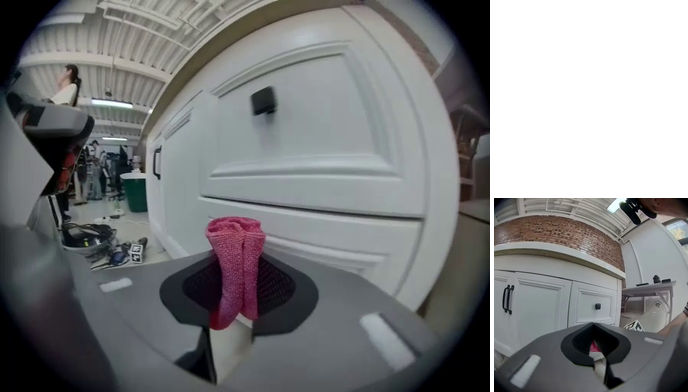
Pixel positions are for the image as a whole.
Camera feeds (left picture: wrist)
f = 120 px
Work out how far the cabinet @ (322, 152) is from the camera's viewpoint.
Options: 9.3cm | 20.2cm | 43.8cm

9.3cm

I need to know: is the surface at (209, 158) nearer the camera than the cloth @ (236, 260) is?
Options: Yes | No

No

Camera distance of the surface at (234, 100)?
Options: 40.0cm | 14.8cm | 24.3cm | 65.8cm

14.8cm

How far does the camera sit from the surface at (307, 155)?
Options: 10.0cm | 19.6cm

10.0cm

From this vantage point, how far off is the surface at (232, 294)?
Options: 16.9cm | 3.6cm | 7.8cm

7.8cm

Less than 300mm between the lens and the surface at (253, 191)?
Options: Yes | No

Yes

